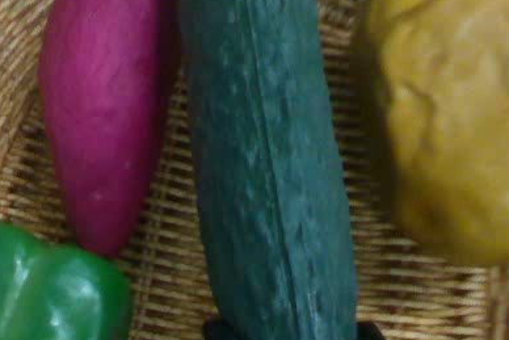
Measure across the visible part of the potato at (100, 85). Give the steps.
True size ≈ 4.1 cm
Edge pixels: (40, 73), (167, 100)
Size in pixels = √((167 - 40)² + (100 - 73)²) = 130 px
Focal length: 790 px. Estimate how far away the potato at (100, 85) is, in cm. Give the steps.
Distance from the camera = focal length · true size / size in pixels = 790 · 4.1 / 130 = 24.9 cm
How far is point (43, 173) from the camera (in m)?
0.288
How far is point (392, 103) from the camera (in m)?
0.218
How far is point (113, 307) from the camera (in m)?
0.244
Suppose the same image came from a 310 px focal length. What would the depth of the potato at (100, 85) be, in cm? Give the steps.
Distance from the camera = focal length · true size / size in pixels = 310 · 4.1 / 130 = 9.8 cm
